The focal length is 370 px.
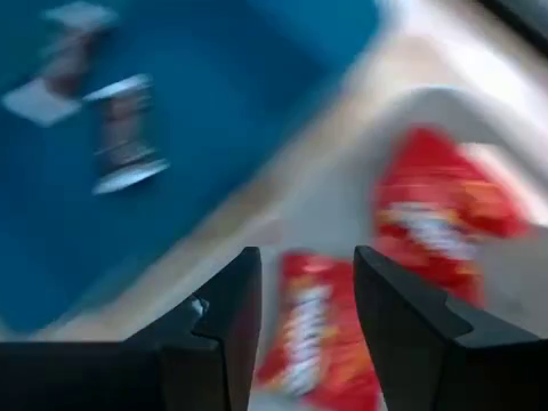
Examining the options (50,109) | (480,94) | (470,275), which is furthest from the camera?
(480,94)

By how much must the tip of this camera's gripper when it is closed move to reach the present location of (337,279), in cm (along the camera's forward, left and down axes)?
(10.9, -2.4, 2.5)

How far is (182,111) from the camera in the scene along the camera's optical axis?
258mm

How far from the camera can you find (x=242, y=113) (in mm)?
258

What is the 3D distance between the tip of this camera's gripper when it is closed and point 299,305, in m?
0.11

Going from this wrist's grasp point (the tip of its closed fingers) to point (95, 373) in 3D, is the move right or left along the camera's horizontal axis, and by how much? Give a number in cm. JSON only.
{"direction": "left", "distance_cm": 2.9}

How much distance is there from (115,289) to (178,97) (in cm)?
13.4

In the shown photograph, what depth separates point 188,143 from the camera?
0.25 m

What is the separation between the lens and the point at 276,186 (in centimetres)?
24.5

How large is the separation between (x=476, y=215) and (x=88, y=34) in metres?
0.27

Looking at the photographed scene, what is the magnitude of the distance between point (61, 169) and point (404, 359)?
242 mm

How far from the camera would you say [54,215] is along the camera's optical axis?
0.24 m

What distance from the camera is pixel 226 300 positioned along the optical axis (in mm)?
71

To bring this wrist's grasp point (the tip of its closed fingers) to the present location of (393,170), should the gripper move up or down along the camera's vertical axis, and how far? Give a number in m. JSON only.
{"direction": "up", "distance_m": 0.038}

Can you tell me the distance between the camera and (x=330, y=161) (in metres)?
0.25

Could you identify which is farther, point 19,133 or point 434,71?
point 434,71

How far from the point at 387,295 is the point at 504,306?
18.7 cm

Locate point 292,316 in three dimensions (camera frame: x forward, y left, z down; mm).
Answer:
(213, -11, 63)

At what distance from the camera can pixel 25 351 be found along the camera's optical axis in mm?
34

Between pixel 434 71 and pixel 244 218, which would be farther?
pixel 434 71

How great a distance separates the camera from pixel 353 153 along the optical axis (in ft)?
0.83

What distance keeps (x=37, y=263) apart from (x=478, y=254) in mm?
273

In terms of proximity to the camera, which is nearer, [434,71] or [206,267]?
[206,267]

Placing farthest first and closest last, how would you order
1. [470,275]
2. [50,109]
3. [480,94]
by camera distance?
[480,94] > [50,109] > [470,275]

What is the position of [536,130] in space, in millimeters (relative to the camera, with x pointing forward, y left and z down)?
(264, -191, -54)

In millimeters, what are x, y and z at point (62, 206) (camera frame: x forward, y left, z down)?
(238, 135, 0)

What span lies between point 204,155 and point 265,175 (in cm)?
4.3
